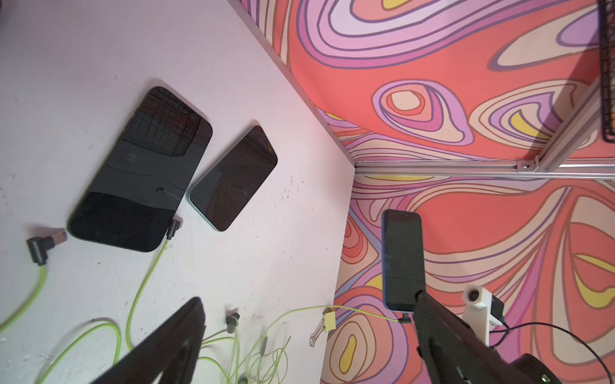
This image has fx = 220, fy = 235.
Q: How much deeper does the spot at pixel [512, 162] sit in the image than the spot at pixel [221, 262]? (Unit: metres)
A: About 0.231m.
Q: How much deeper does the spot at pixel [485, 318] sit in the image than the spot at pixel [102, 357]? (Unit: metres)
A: About 0.145m.
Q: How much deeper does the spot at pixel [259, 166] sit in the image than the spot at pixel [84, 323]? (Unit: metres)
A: About 0.154m.
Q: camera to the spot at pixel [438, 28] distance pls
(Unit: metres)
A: I'd estimate 0.306m.
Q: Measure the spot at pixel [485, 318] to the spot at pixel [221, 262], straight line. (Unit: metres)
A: I'd say 0.413m.
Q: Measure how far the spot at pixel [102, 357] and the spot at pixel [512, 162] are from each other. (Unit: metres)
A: Roughly 0.788m.
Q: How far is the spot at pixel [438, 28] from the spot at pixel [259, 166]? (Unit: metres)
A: Around 0.320m, point to point.
